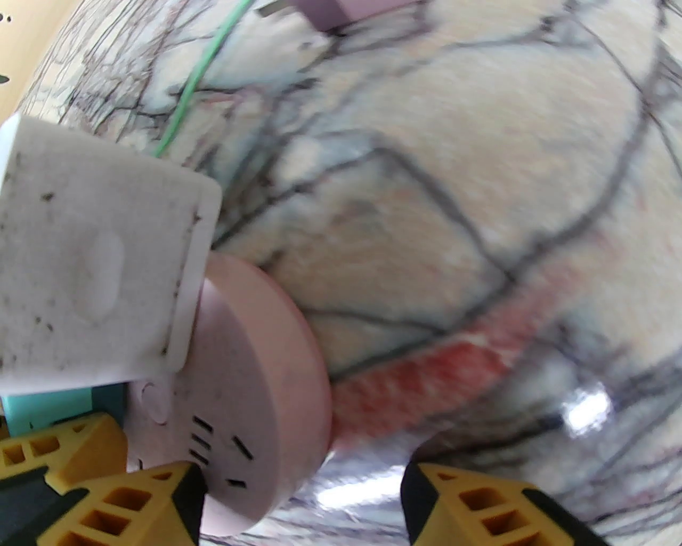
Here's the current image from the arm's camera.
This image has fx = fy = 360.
> Report fingertip-to-round pink socket located at (256, 384) range.
A: 1.5 cm
B: 2.9 cm
B
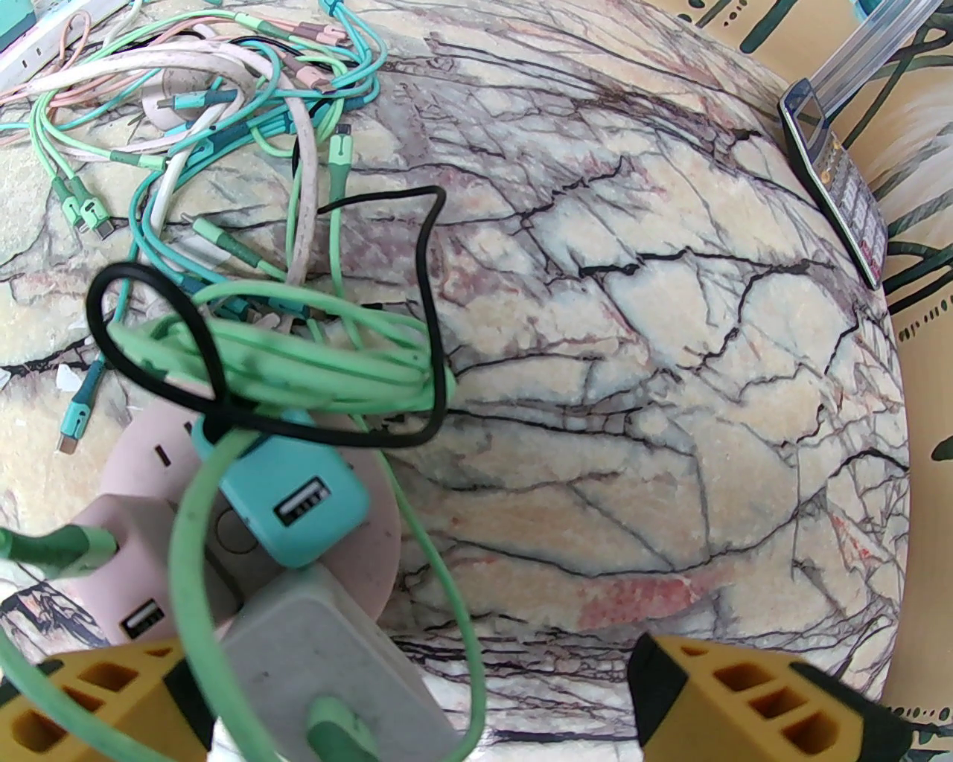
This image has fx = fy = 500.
> Report fingertip-to-teal adapter located at (294, 506) range.
A: 2.2 cm
B: 7.2 cm
C: 4.0 cm
D: 13.2 cm
C
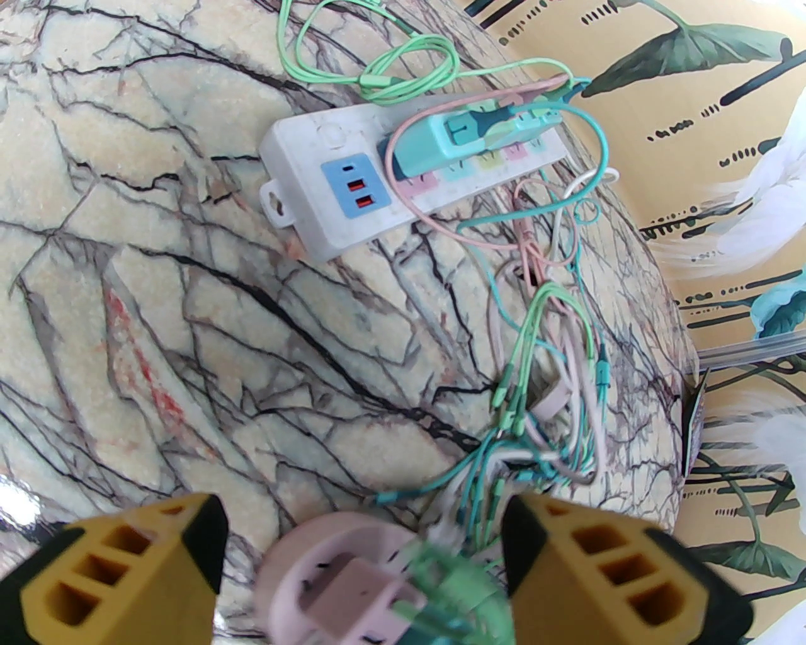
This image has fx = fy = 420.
> Report fingertip-to-loose pink round plug located at (340, 586) range.
A: 10.7 cm
B: 20.7 cm
A
